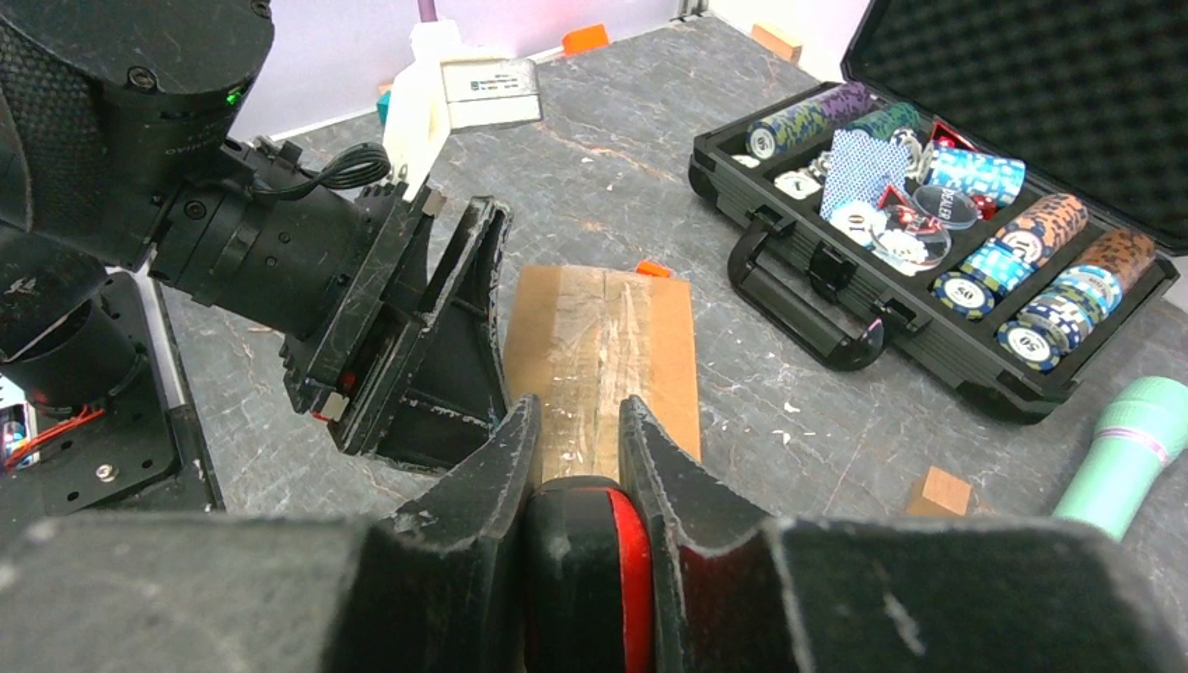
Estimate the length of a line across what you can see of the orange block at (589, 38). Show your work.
Physical size ≈ 5.7 cm
Opposite edges: (563, 46), (606, 33)
Size in the image = sqrt((606 - 563)^2 + (46 - 33)^2) = 45 px
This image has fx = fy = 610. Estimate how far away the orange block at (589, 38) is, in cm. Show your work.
Depth = focal length * physical size / size in the image = 610 * 5.7 / 45 = 77.3 cm
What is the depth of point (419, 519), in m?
0.075
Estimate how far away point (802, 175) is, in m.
0.517
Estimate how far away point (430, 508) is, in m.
0.080
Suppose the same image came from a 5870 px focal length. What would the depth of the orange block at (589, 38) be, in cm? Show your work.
Depth = focal length * physical size / size in the image = 5870 * 5.7 / 45 = 743.5 cm
